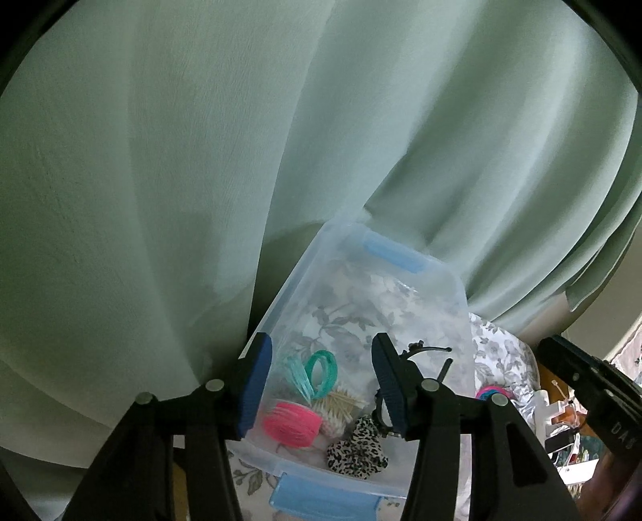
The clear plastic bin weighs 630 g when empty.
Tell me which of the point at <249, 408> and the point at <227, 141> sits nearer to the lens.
the point at <249, 408>
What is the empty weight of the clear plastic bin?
630 g
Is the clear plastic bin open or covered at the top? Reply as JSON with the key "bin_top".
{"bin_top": "open"}
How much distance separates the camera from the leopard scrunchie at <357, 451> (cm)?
about 24.1 centimetres
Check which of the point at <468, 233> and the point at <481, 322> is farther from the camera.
the point at <481, 322>
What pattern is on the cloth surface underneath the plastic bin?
It has a grey leaf and flower pattern on a white background.
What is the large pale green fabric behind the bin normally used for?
Covering a window
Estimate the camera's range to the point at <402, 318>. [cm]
about 44.8 centimetres
